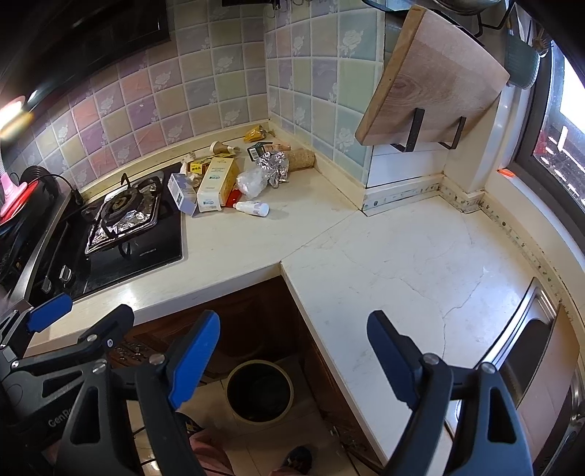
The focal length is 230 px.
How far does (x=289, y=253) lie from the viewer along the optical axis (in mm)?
341

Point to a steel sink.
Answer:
(537, 347)

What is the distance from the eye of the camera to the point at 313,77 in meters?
0.36

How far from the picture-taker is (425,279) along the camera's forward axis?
29.8 cm

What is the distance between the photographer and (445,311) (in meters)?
0.26

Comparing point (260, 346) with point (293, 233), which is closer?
point (293, 233)

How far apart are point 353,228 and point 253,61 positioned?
1.973ft

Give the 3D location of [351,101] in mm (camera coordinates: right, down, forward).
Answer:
(98, -251, 308)

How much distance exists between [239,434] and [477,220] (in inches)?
42.92

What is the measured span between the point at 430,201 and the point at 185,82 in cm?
73.5

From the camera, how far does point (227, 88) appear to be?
537 mm

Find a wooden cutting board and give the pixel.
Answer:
(431, 76)

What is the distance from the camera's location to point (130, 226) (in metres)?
0.38

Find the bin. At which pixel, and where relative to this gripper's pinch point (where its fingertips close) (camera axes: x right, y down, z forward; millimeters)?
(259,391), offset (-139, 541, 643)

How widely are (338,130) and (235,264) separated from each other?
30.9cm

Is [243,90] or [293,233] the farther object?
[243,90]

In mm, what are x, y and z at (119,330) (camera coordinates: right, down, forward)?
(-105, 48, 98)

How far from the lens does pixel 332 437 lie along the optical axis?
2.140 feet

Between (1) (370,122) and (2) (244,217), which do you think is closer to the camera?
(1) (370,122)

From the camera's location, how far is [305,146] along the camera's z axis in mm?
512
